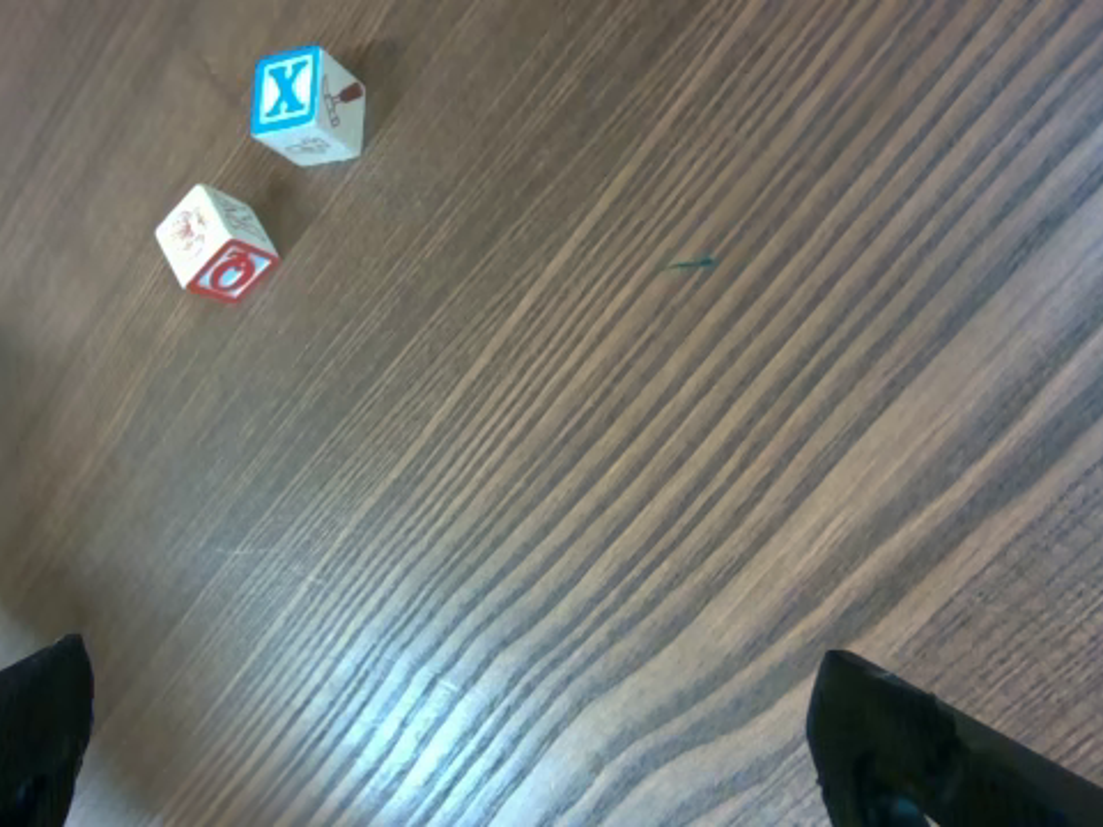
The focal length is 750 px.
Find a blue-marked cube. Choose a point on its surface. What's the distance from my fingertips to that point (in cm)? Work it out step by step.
Where the fingertips would meet: at (448, 685), depth ≈ 9.5 cm
Blue-marked cube: at (306, 90), depth ≈ 26.1 cm
Forward = object depth - fingertip depth = 26.1 - 9.5 = 16.6 cm
Right of the fingertips ≈ -5.0 cm
Down from the fingertips ≈ -14.8 cm
Distance = √(forward² + right² + down²) = √(16.6² + (-5.0)² + (-14.8)²) = 22.8 cm
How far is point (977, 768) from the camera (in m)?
0.065
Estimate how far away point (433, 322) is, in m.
0.264
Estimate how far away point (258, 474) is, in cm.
29.4
